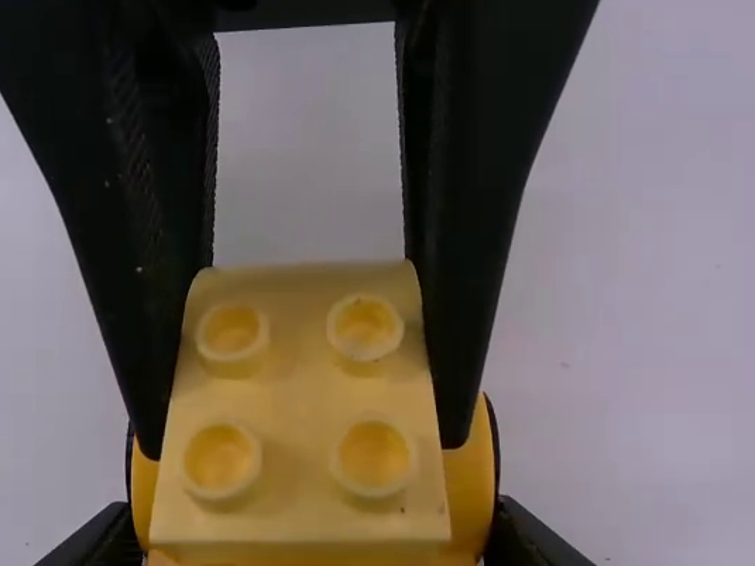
Tell me the horizontal and vertical moves to align the end effector with the block near (301, 460). Give it in metres.
0.001 m left and 0.030 m up
How far is the block near (301, 460) from me, looking through this camera in metres?
0.065 m
